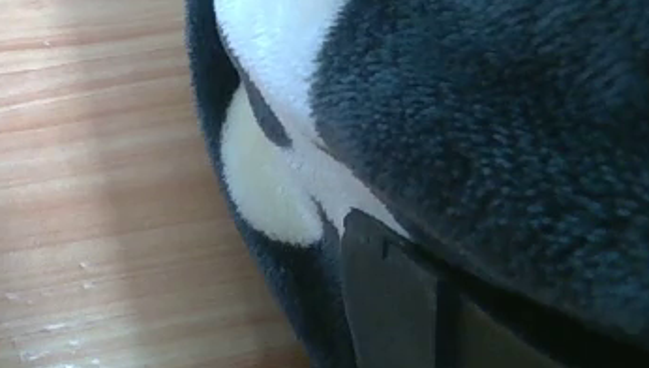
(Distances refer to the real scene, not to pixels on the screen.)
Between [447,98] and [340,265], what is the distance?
0.072 m

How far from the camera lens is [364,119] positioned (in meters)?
0.109

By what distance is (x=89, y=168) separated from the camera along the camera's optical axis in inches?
7.53

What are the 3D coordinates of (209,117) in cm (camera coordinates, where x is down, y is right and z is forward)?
(-1.6, -2.8, 19.3)

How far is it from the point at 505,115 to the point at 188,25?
123 mm

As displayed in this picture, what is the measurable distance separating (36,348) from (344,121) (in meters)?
0.100

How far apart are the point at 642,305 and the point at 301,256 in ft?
0.336

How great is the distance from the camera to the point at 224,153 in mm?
189

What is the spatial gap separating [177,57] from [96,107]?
0.027 metres

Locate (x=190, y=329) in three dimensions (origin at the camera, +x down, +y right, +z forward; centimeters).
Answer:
(3.4, -3.1, 18.9)

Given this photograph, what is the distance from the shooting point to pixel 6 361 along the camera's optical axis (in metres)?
0.170

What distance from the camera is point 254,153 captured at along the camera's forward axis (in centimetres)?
17.9

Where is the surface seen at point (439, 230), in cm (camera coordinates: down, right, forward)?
(0.5, 1.3, 10.2)

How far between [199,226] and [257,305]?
23 mm

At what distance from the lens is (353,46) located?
0.361 feet

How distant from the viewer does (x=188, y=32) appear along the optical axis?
19.8 cm

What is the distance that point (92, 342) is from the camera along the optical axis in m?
0.179

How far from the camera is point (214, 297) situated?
194 millimetres
